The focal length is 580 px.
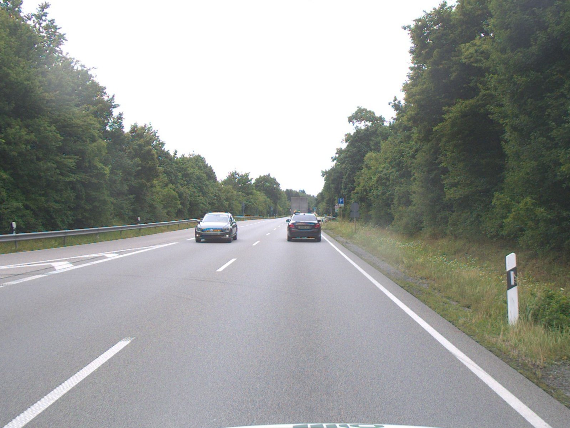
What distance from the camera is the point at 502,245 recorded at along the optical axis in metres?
20.4

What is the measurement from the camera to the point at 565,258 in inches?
553

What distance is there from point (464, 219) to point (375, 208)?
32.5 meters

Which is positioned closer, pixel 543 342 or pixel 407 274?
pixel 543 342

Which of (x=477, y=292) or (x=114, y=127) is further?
(x=114, y=127)

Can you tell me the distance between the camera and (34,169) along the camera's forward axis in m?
30.5

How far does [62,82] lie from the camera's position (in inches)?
1297

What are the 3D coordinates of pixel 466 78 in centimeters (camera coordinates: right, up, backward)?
(765, 543, -2394)

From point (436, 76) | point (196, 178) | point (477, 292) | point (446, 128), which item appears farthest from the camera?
point (196, 178)

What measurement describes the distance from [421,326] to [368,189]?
54.8m

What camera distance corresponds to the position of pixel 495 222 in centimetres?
1979

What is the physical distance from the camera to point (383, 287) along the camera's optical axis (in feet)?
38.8

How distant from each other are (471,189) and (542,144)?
932 cm

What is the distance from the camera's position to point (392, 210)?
46.5m

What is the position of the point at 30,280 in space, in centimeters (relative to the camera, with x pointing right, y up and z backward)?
(-561, -139, -1295)

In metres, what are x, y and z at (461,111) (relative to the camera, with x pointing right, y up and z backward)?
(6.20, 3.44, -19.90)

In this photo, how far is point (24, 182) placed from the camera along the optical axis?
30.5 metres

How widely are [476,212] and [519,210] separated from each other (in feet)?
30.4

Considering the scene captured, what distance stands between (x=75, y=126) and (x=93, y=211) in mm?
6410

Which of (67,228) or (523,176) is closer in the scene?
(523,176)

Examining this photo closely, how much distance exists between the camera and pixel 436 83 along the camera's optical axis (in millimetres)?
21884

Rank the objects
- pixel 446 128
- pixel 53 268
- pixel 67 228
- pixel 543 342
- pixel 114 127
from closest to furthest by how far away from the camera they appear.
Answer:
1. pixel 543 342
2. pixel 53 268
3. pixel 446 128
4. pixel 67 228
5. pixel 114 127

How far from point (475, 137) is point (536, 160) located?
946cm
